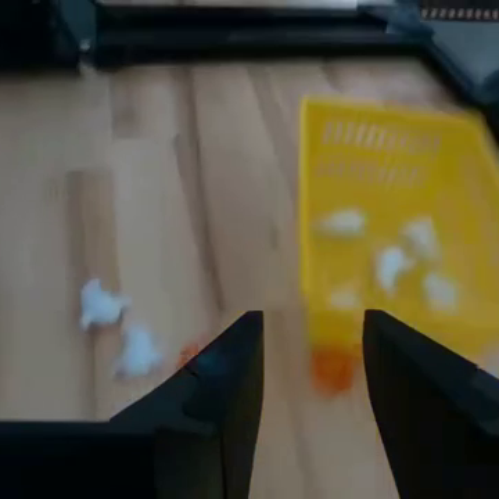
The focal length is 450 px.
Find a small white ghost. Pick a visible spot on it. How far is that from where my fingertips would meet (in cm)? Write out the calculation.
Where the fingertips would meet: pixel (314, 327), depth ≈ 10.9 cm
Small white ghost: pixel (103, 305), depth ≈ 22.2 cm
Ahead = object depth - fingertip depth = 22.2 - 10.9 = 11.3 cm
Right of the fingertips ≈ -9.3 cm
Down from the fingertips ≈ 0.8 cm
Distance = sqrt(ahead^2 + right^2 + down^2) = sqrt(11.3^2 + (-9.3)^2 + 0.8^2) = 14.7 cm
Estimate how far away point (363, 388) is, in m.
0.221
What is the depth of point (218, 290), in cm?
24.7
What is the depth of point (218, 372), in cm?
7.2
